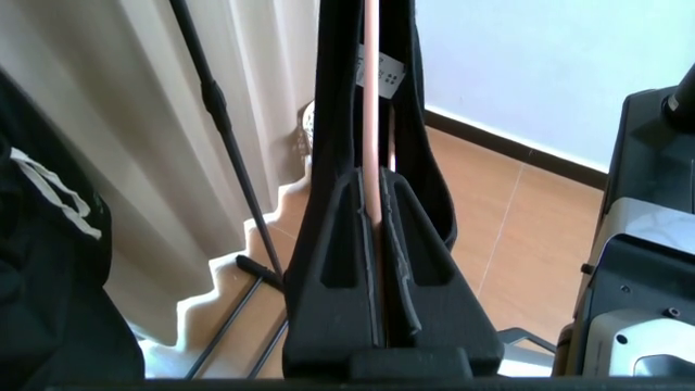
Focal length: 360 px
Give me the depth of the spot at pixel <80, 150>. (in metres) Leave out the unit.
0.603
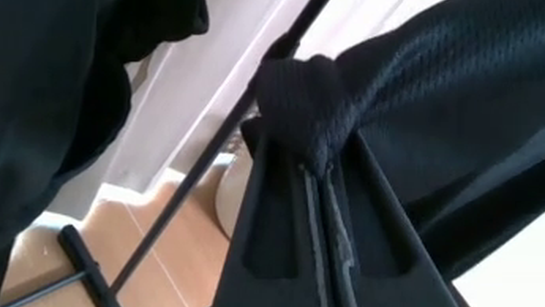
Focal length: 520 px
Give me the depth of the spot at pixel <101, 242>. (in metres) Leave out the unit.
1.228
